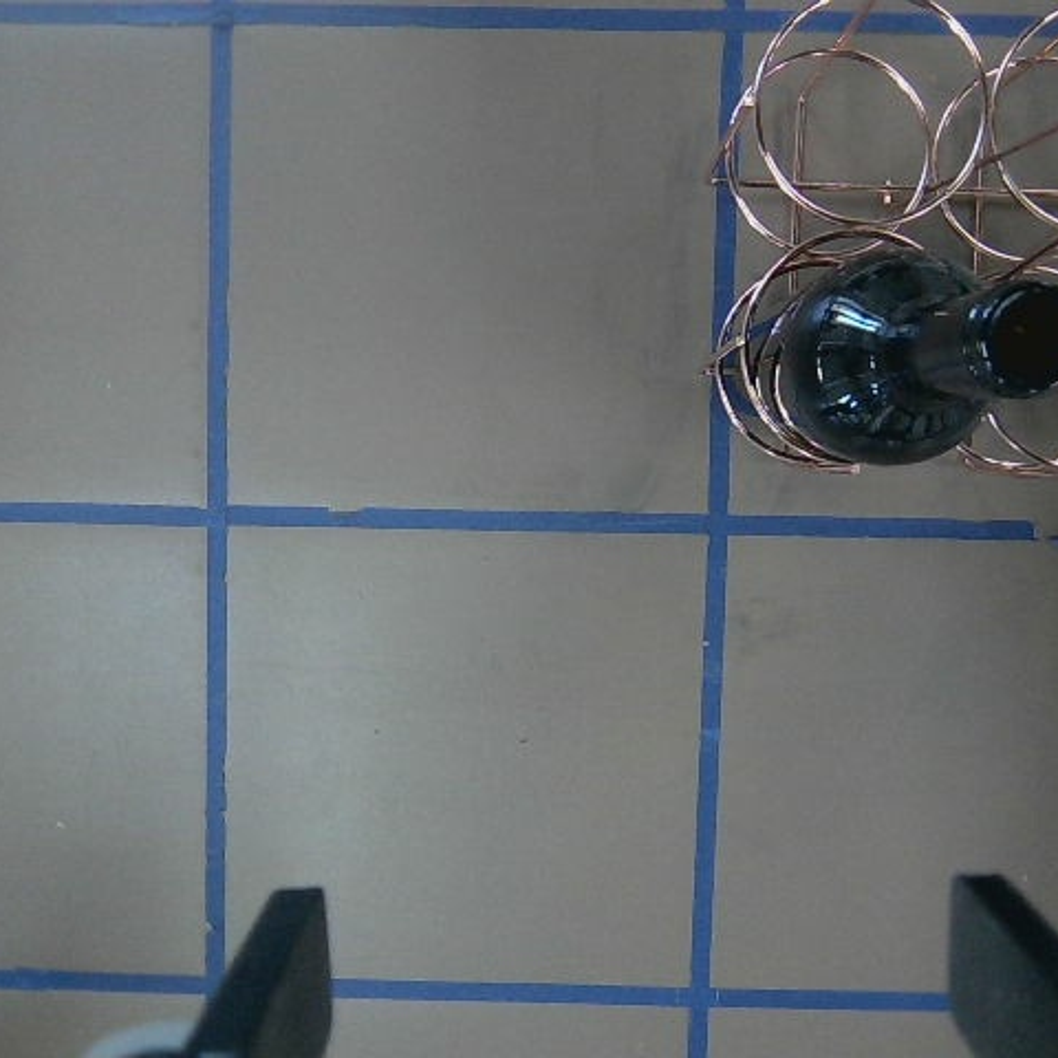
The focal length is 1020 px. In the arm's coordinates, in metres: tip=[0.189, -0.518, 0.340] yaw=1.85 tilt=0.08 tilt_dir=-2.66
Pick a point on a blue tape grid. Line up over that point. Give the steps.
Blue tape grid: pixel (455, 523)
Where the gripper would land: (594, 637)
Gap right in the image ≈ -0.067 m
Gap up in the image ≈ 0.058 m
Image right, in the arm's axes = (cos(yaw), sin(yaw)) = (cos(1.85), sin(1.85)) = (-0.276, 0.961)
Image up, in the arm's axes = (-sin(yaw), cos(yaw)) = (-0.961, -0.276)
Move = gap right · image right + gap up · image up = -0.067 · (-0.276, 0.961) + 0.058 · (-0.961, -0.276) = (-0.037, -0.080) m
New position = tip + move = (0.189, -0.518) + (-0.037, -0.080) = (0.152, -0.598) m
Distance to move = √((-0.037)² + (-0.080)²) = 0.088 m
Lined up to begin with (within 0.02 m)? 0.088 ≥ 0.02, so no
